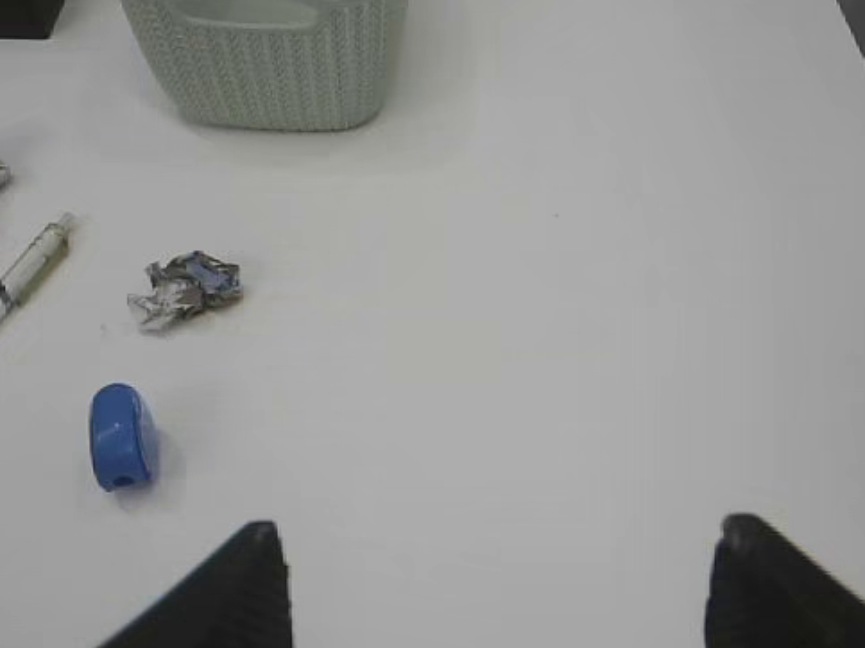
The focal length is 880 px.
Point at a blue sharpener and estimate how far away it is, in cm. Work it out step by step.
Position in the image: (119, 437)
Edge pixels: (124, 383), (124, 489)
Apparent size = 489 - 383 = 106 px
Actual size: about 4.3 cm
Depth = focal length * actual size / apparent size = 880 * 4.3 / 106 = 35.7 cm
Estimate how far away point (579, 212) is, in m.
0.494
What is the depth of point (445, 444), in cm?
39.3
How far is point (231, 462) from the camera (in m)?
0.381
